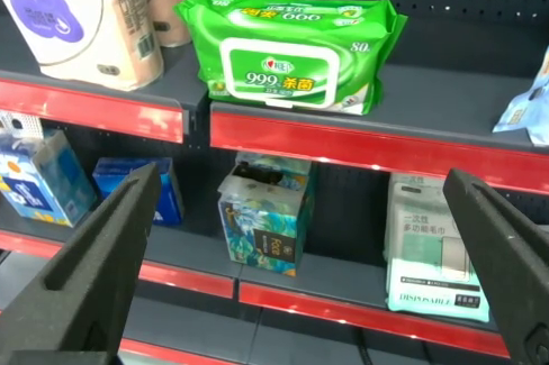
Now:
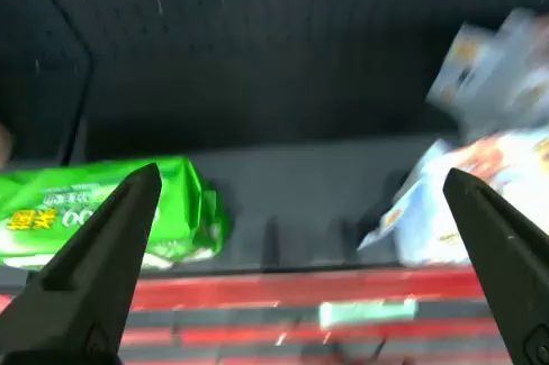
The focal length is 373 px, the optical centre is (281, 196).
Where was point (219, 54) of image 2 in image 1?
hidden
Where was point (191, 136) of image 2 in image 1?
hidden
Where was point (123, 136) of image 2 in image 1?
hidden
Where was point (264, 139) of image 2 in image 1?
[405, 63]
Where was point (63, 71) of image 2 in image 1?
hidden
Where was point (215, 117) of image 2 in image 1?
hidden
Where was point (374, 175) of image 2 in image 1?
[503, 95]
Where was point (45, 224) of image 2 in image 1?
[268, 16]
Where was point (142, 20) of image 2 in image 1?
out of view
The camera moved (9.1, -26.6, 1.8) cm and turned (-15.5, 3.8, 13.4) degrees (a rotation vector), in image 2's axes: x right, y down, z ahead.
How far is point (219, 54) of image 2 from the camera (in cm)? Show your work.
In image 1: hidden, so can't triangulate
Depth ≈ 47.0 cm
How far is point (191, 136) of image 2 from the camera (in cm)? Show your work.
In image 1: hidden, so can't triangulate
Depth ≈ 41.9 cm
